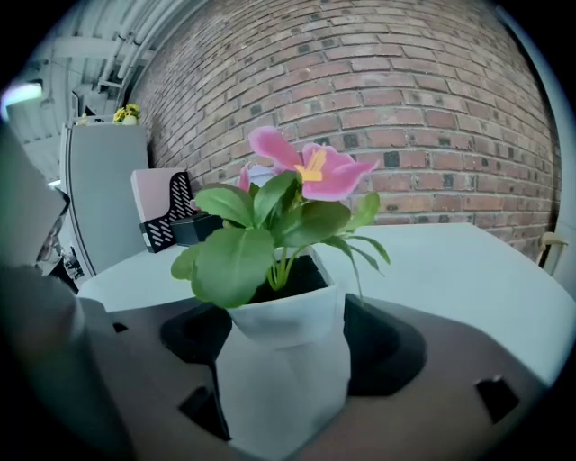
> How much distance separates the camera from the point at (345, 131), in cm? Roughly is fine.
roughly 30 cm
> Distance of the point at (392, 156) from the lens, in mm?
roughly 277 mm
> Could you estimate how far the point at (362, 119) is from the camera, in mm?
roughly 273 mm
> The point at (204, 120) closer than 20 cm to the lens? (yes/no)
no
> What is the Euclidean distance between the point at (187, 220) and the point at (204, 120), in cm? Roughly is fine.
roughly 44 cm
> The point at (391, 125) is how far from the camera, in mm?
roughly 251 mm
